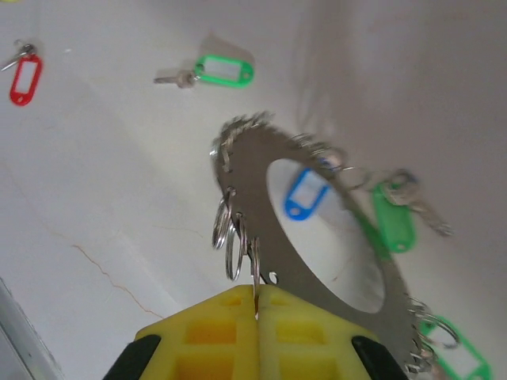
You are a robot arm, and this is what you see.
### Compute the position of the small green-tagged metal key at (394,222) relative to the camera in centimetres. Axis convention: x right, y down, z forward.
(9.6, 2.2, 20.8)

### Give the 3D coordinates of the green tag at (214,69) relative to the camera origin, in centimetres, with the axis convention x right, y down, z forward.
(-3.0, -9.7, 25.0)

